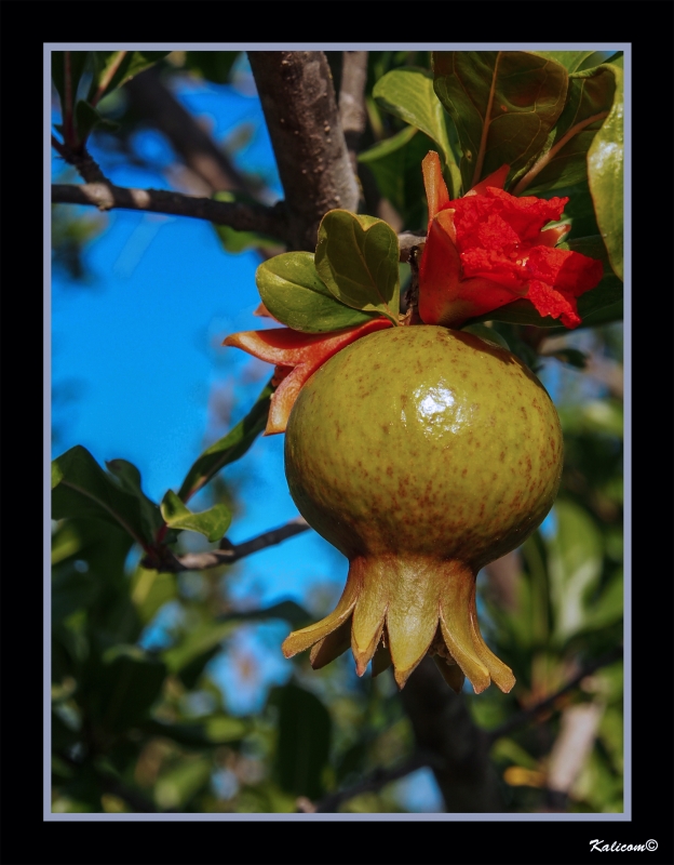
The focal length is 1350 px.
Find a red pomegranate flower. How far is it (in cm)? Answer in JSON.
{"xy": [497, 253], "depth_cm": 31.4}
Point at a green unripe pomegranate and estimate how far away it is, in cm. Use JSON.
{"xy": [419, 491], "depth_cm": 30.2}
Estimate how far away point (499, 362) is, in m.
0.318
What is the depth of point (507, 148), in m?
0.336
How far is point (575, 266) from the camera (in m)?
0.323
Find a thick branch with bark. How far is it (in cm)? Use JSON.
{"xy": [305, 137], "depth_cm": 39.3}
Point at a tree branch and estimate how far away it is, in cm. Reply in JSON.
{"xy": [175, 207], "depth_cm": 42.5}
